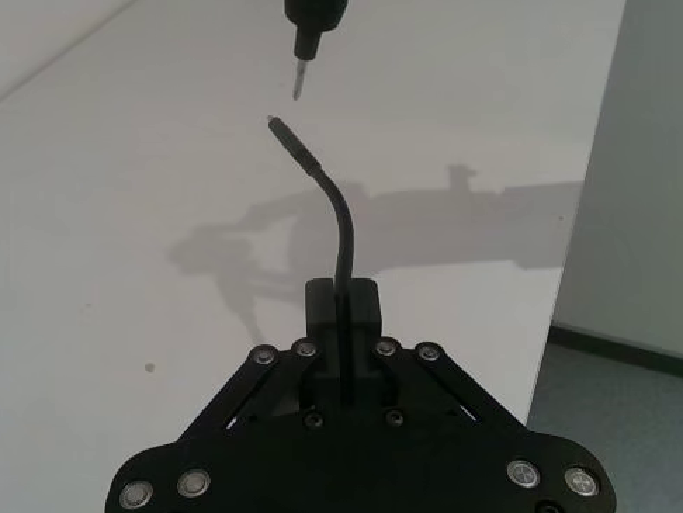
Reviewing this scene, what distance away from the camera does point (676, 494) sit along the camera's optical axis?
3.047 feet

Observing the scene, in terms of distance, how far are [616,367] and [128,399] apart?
1.063 metres

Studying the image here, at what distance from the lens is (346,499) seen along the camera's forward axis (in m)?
0.092

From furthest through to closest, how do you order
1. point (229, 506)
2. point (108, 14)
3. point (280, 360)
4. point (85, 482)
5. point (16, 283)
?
point (108, 14)
point (16, 283)
point (85, 482)
point (280, 360)
point (229, 506)

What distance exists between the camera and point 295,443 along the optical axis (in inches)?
4.07

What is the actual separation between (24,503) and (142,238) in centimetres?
16.6

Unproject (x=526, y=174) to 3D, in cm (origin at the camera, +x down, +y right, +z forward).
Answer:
(-4.8, 10.8, 32.7)

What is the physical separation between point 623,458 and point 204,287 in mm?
935

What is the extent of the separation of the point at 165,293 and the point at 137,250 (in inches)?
1.79

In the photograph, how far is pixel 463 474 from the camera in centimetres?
9.8

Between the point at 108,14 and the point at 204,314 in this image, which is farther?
the point at 108,14

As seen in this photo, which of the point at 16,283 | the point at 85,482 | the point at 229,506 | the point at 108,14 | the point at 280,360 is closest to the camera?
the point at 229,506

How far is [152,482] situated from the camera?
0.316ft

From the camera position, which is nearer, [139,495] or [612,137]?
[139,495]

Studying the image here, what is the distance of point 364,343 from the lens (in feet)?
0.497

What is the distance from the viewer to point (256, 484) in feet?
0.312

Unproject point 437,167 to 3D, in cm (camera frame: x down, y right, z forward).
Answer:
(-5.5, 5.9, 34.7)

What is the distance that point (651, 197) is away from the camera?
2.958ft

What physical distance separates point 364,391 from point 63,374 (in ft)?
0.699

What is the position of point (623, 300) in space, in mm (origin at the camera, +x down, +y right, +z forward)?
(82, 529, 1051)

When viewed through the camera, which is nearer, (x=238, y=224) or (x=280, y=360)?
(x=280, y=360)

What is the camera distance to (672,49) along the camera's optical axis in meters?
0.756

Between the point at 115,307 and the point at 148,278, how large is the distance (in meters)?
0.025
